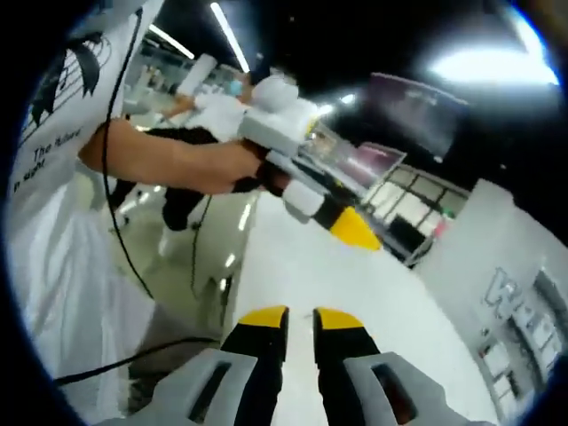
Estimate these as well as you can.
Taking depth into account, what's the distance between the table located at (293, 266) and the surface at (406, 189)?
A. 958 cm
B. 3792 cm
C. 1906 cm
D. 481 cm
D.
From where this photo was taken, how far away is the table located at (293, 266)?
A. 15 cm
B. 23 cm
C. 34 cm
D. 10 cm
B.
is the surface at (366, 90) closer than 30 cm to the camera
A. No
B. Yes
A.
The surface at (137, 202) nearer to the lens than the surface at (426, 222)?
A. Yes
B. No
A.
the surface at (319, 131) or the surface at (406, 189) nearer to camera
A. the surface at (319, 131)
B. the surface at (406, 189)
B.
